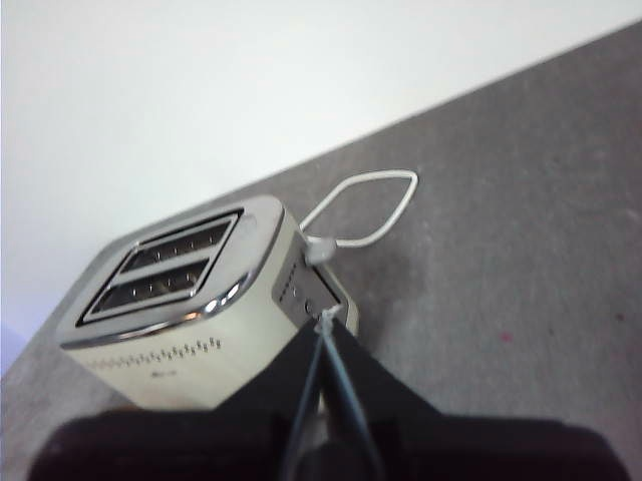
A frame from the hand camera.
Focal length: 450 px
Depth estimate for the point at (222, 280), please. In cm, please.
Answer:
around 35.3 centimetres
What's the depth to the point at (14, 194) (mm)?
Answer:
around 1034 millimetres
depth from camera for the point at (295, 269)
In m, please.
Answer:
around 0.395 metres
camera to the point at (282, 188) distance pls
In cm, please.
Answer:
around 86.1 centimetres
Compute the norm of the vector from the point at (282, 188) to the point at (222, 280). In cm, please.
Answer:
around 52.4 centimetres
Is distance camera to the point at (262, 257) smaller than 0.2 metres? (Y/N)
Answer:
N
